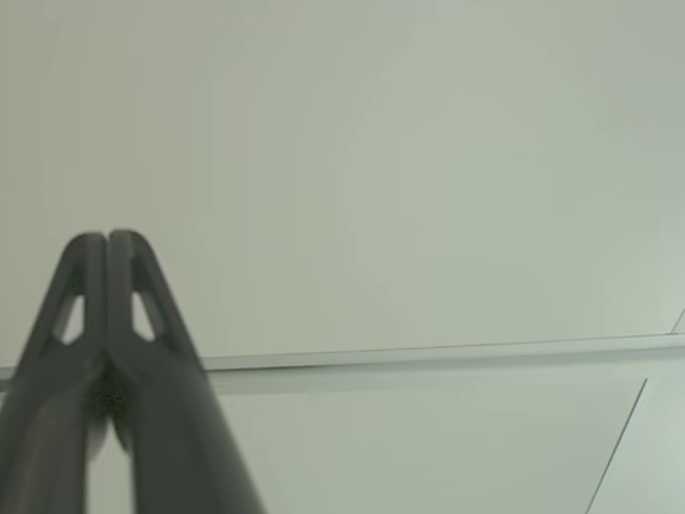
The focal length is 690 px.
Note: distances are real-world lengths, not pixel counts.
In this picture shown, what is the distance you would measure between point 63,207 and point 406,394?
20.99 inches

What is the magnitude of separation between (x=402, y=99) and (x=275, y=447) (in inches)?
21.58

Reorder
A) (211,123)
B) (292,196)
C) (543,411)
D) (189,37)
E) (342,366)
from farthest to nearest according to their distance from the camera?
(543,411)
(342,366)
(292,196)
(211,123)
(189,37)

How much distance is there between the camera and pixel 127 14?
1.991ft

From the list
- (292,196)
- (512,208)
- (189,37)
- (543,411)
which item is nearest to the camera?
(189,37)

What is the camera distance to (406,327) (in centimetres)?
96.7

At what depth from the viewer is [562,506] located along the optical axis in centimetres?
124.6

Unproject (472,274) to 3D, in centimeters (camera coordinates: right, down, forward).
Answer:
(15.2, 1.9, 93.1)

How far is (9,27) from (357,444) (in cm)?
75.5

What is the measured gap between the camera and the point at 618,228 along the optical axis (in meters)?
0.937

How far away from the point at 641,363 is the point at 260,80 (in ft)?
2.165

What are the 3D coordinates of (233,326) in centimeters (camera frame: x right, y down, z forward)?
(-13.8, 9.0, 90.0)

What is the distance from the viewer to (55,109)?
644 mm

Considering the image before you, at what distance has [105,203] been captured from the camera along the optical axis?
2.399ft

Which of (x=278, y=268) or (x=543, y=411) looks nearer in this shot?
(x=278, y=268)

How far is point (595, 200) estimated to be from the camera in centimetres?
89.7

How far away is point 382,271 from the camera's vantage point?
0.896 metres

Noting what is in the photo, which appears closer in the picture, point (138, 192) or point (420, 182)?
point (138, 192)

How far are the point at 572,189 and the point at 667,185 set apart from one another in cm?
11.1

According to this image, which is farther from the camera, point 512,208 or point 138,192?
point 512,208

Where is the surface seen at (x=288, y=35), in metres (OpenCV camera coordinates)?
(-0.049, -0.217, 0.670)

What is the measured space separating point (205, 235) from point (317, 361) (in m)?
0.262

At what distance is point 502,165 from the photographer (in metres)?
0.834
